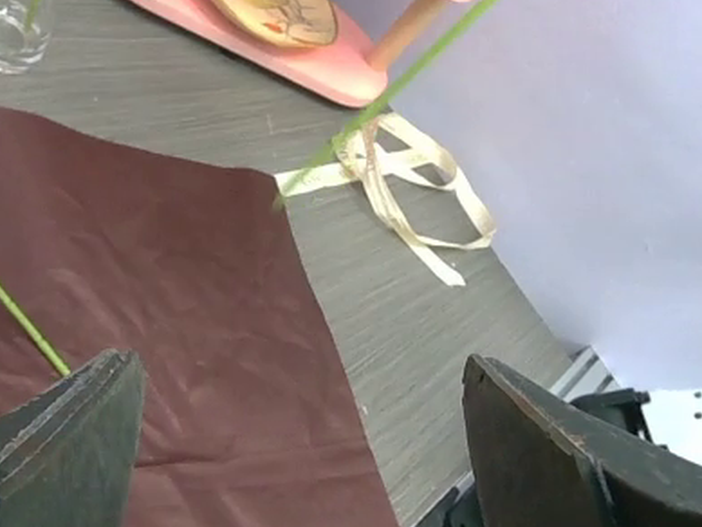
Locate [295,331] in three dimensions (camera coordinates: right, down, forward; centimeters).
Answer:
(-4.7, 5.6, 58.7)

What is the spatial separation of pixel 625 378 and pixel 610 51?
0.397m

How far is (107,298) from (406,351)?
0.293 meters

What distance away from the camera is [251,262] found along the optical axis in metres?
0.599

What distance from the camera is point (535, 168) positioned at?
878 millimetres

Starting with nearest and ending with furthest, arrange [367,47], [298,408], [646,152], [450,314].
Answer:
[298,408] → [450,314] → [646,152] → [367,47]

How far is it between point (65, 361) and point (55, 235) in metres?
0.097

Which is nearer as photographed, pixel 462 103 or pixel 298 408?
pixel 298 408

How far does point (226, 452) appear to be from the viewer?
1.581 ft

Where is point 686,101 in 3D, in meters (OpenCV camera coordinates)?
(0.357, -0.172, 0.772)

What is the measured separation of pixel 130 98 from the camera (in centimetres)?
61.7

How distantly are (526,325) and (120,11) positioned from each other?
0.554m

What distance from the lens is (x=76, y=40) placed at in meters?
0.614

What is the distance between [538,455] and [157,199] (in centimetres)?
50.9

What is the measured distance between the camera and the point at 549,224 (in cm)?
88.9

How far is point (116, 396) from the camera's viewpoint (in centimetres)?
12.5

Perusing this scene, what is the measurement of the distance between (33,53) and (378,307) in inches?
14.60

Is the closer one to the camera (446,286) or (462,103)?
(446,286)

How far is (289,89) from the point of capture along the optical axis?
78.7 centimetres

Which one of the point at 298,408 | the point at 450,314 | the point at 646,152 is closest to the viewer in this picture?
the point at 298,408

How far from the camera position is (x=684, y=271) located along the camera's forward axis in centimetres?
82.4

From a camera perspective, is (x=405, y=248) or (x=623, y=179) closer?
(x=405, y=248)

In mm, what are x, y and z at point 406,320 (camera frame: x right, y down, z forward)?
(54, 56, 694)
